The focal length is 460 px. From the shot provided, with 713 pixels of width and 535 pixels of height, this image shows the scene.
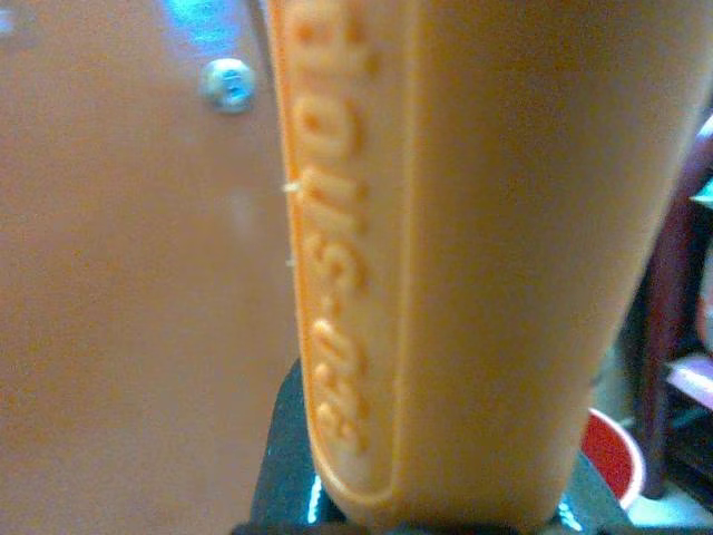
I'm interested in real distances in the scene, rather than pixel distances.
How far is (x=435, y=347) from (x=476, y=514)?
2.7 cm

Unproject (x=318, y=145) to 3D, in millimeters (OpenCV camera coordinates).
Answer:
(-5, -13, 50)

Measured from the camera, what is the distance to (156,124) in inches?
19.40

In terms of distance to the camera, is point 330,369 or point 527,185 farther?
point 330,369

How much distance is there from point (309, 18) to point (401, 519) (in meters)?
0.064

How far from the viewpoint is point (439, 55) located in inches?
1.51

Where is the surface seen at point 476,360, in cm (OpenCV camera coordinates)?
(1.3, 1.1, 5.1)

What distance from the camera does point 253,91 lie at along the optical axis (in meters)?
0.519

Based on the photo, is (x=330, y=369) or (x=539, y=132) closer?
(x=539, y=132)

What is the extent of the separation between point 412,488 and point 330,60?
5.4cm

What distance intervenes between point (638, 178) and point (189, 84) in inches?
20.92

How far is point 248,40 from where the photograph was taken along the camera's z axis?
50.3 cm

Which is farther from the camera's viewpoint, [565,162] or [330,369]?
[330,369]

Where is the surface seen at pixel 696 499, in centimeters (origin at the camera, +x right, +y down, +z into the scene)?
(61.2, 42.5, 82.6)

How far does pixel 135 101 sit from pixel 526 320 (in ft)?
1.743

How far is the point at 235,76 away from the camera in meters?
0.507

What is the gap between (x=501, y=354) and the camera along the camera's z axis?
51 mm

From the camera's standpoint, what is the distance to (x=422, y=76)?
3.9 centimetres

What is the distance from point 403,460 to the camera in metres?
0.060

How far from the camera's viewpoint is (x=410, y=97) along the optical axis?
4.1 centimetres
